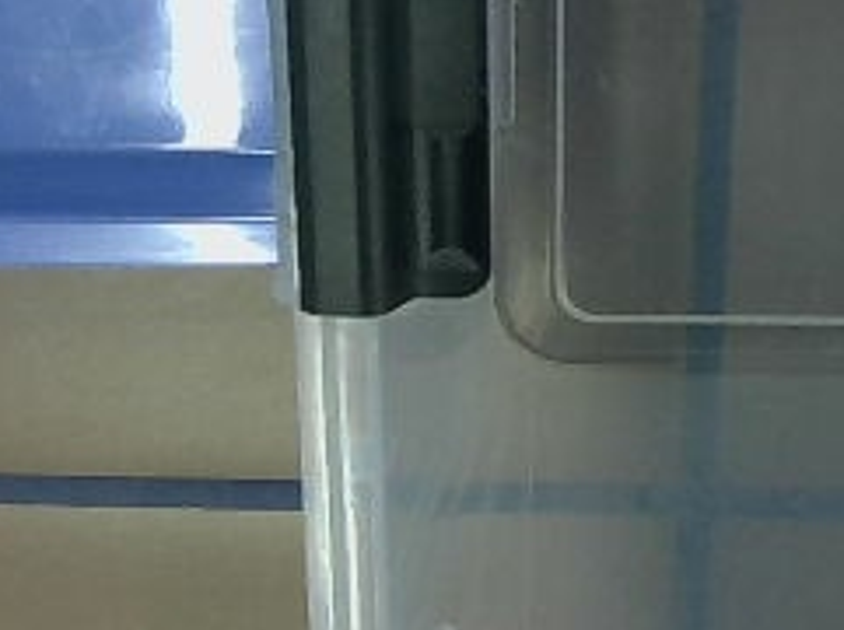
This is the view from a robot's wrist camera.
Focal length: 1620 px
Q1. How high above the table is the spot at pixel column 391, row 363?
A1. 16.8 cm

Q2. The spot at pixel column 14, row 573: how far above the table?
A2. 0.0 cm

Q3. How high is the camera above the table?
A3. 42.9 cm

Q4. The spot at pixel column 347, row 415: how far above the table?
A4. 17.0 cm

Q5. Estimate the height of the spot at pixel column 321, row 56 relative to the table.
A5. 17.4 cm

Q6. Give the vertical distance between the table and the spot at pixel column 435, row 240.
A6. 16.8 cm

